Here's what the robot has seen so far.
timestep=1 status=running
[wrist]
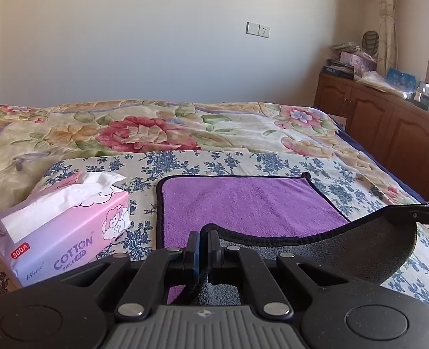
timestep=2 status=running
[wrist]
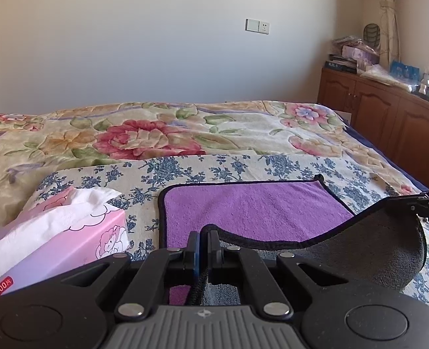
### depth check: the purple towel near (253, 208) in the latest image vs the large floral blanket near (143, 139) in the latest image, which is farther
The large floral blanket.

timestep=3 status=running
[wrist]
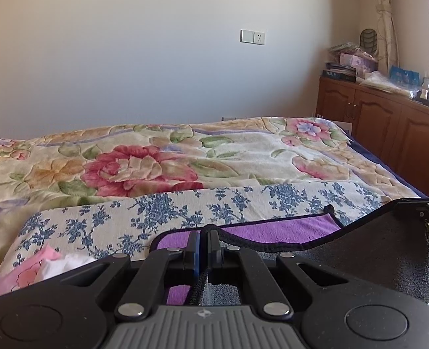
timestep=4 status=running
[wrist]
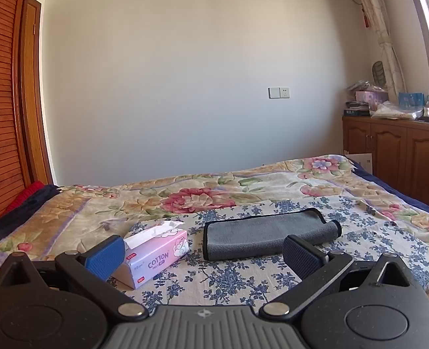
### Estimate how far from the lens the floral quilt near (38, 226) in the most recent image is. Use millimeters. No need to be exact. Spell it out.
Six hundred eleven millimetres.

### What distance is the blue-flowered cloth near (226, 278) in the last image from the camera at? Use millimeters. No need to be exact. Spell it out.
Four hundred two millimetres.

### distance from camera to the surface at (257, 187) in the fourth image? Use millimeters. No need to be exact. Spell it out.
Nine hundred eighty-six millimetres.

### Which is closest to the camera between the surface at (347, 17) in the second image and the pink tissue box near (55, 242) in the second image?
The pink tissue box near (55, 242) in the second image.

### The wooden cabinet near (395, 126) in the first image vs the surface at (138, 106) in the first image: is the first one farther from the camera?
Yes.

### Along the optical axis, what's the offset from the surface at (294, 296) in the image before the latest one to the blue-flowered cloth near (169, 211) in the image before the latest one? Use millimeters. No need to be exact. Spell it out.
Two hundred ninety-nine millimetres.

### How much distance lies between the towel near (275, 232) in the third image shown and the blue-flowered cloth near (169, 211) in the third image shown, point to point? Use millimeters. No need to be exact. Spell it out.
One hundred sixty-one millimetres.

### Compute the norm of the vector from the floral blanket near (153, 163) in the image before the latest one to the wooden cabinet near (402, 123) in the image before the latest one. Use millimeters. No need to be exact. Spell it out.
One thousand two hundred sixty-three millimetres.

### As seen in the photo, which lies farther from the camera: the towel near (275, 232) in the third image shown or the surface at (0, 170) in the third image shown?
The surface at (0, 170) in the third image shown.

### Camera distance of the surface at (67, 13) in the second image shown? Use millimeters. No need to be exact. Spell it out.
One thousand seventy millimetres.

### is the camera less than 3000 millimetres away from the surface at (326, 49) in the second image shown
Yes.

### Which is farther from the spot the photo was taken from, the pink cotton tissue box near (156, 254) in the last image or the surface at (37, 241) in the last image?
The surface at (37, 241) in the last image.

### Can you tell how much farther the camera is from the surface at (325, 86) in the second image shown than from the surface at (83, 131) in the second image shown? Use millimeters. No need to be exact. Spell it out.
One thousand fifty-six millimetres.

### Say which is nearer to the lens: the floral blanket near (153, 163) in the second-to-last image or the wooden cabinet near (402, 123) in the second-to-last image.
The floral blanket.

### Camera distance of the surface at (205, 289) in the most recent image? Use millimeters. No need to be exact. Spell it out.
Three hundred seventy-seven millimetres.

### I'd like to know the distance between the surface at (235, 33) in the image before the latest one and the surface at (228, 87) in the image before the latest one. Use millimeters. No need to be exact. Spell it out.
Three hundred seventy-three millimetres.

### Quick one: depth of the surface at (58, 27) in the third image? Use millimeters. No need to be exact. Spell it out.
One thousand fifty-four millimetres.

